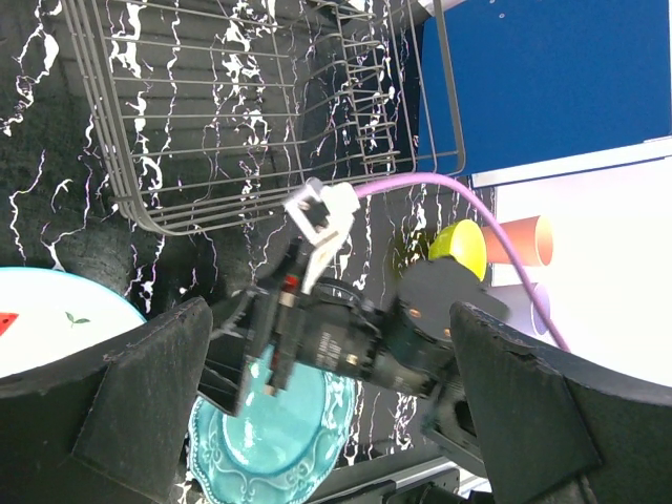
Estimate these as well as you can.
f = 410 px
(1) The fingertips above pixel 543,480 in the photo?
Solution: yes
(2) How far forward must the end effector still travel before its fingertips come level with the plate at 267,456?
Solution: 30mm
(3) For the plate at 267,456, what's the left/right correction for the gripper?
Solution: left: 69mm
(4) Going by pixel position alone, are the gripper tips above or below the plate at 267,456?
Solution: above
